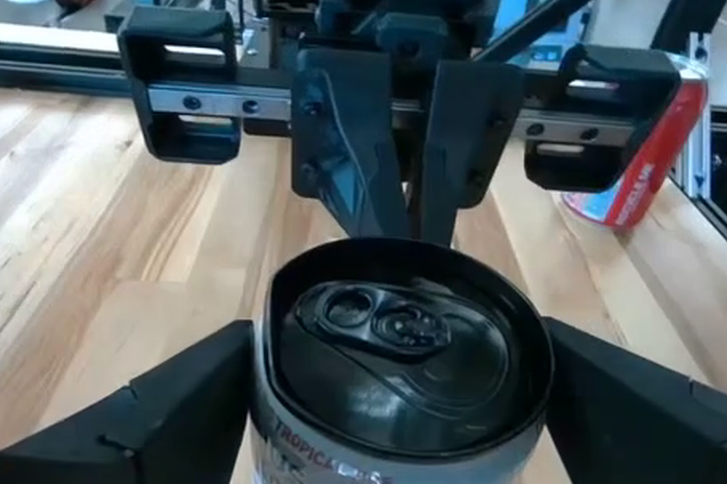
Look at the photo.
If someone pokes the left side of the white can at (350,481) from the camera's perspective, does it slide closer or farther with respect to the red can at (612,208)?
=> Closer.
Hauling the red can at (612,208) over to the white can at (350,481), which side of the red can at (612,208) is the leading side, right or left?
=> Left.
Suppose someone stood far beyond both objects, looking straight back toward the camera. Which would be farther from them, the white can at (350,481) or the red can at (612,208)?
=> The white can.
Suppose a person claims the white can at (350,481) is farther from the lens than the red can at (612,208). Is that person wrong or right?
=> Wrong.
